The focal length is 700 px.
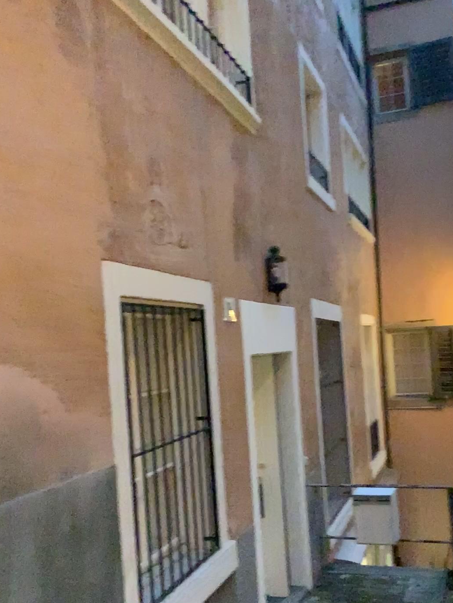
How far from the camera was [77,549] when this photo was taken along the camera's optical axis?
254cm

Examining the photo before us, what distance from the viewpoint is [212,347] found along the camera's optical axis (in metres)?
4.10

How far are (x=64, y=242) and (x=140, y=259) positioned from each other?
26.0 inches

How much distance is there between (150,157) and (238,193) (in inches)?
55.4

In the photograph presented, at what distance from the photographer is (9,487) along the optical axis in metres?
2.21

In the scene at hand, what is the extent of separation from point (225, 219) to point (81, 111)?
5.72 ft

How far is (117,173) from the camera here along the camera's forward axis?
10.3 ft

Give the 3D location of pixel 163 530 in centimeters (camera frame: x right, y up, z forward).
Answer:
(-31, -112, 336)

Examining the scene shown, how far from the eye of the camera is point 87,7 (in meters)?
3.01

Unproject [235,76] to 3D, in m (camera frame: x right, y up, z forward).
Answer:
(0.06, 1.55, 4.87)

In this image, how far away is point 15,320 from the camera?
2.32 metres

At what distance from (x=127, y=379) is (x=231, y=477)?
142 cm

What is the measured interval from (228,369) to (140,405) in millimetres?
1035

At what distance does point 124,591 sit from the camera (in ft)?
9.30

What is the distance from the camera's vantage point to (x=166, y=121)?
3.71 metres

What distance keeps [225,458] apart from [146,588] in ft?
3.85

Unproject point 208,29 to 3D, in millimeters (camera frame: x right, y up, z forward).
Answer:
(-122, 1894, 4961)

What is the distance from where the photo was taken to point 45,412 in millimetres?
2439
